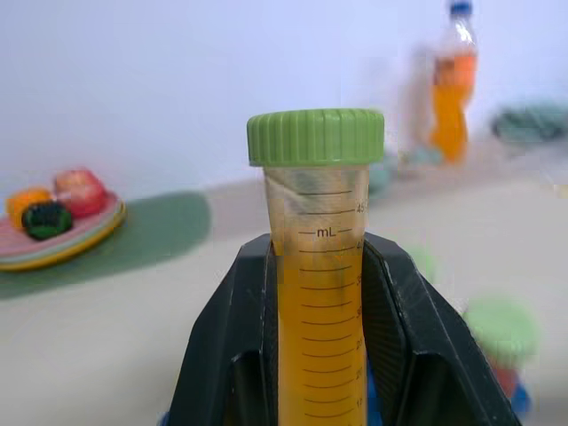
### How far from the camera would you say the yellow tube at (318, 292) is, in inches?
3.6 in

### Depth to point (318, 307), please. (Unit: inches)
3.6 in

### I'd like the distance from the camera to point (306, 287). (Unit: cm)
9.1 cm

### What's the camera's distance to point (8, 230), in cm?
48.9 cm

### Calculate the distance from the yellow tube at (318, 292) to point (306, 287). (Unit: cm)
0.3 cm

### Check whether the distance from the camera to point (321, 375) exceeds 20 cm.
nope

